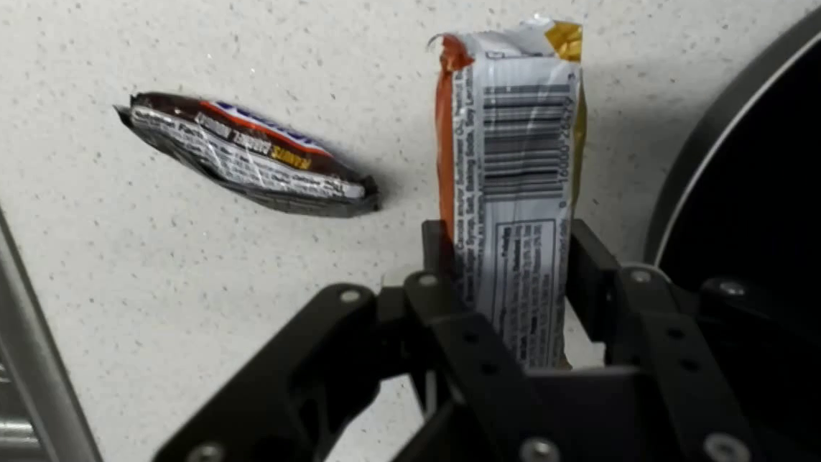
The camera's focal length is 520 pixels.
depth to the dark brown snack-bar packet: 0.24 m
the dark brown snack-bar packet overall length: 0.12 m
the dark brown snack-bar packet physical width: 0.04 m
